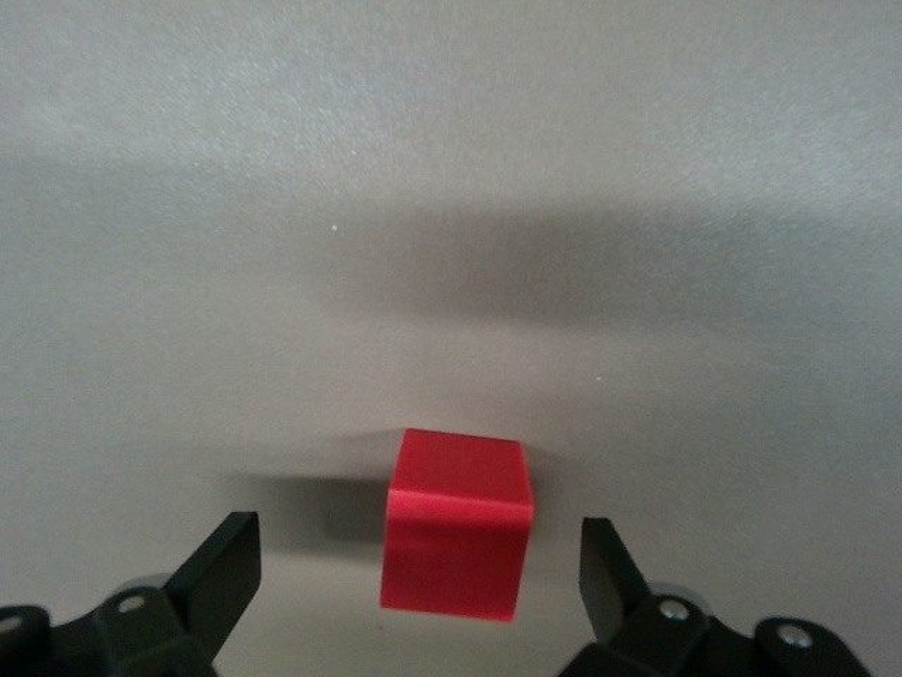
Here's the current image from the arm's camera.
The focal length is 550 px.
Straight-line range from the fingertips to the red cube: 0.04 metres.
